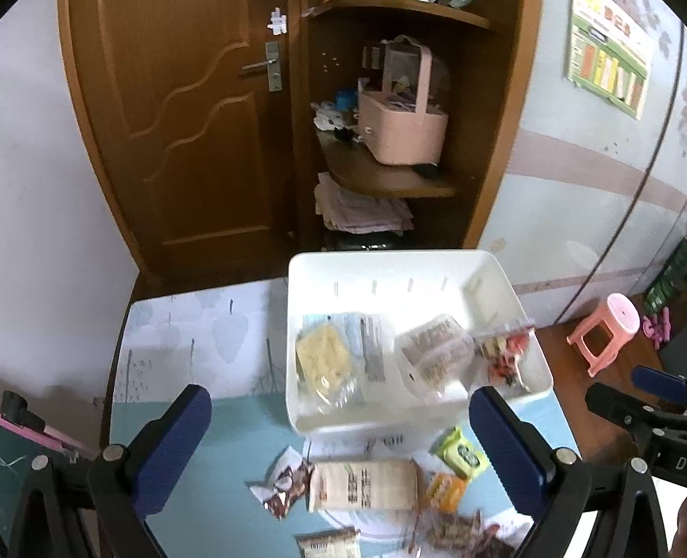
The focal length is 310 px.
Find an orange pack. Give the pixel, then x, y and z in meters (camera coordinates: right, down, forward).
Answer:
(446, 492), at (0.117, 0.233, 0.265)

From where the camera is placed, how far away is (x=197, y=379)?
0.38 metres

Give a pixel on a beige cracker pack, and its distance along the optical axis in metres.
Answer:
(364, 485), 0.272 metres

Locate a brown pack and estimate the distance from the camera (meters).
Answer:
[284,487], 0.270 meters

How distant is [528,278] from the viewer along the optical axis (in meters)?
0.92

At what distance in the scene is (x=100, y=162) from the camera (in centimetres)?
89.0

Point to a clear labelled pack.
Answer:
(434, 353)

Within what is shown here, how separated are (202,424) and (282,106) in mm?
1129

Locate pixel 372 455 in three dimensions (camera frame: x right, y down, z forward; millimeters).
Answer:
(36, 207, 318)

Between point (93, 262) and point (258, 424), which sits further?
point (93, 262)

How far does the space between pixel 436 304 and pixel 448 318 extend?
0.224ft

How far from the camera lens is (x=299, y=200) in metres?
1.26

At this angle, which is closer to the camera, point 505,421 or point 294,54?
point 505,421

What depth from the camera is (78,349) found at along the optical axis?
30.16 inches

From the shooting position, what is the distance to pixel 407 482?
0.882 ft

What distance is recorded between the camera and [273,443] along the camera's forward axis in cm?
32.4

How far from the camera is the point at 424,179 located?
2.284 ft

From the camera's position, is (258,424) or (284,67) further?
(284,67)

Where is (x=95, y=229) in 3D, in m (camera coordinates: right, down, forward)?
(-0.998, -0.223, 0.936)

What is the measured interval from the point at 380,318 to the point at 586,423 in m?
1.26

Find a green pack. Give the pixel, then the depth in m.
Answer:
(461, 455), 0.302 m

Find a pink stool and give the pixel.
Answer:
(608, 328)

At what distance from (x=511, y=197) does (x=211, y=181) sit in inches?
42.22
